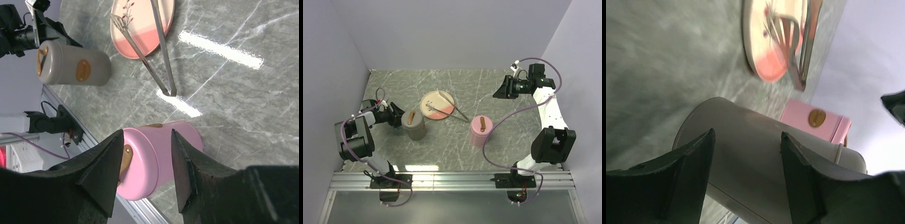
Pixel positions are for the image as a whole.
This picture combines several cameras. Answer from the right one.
How much further away from here is pixel column 825, row 28 than pixel column 681, row 153, in m? Just the number.
Answer:
0.483
Can you tell how far the grey wall seen at column 746, row 159 is from the camera, in m? Just the number.
Answer:
0.155
Give the depth of pixel column 703, row 160 relative to the camera. I need it in m. Just the number.
Answer:
0.118
What is the true 3D distance from the grey wall seen at column 746, row 159 to pixel column 825, row 28, in m? Just the number.
Answer:
0.572
Compared with pixel column 807, row 134, is pixel column 701, row 205 closer to the camera? Yes or no?
Answer:
Yes.
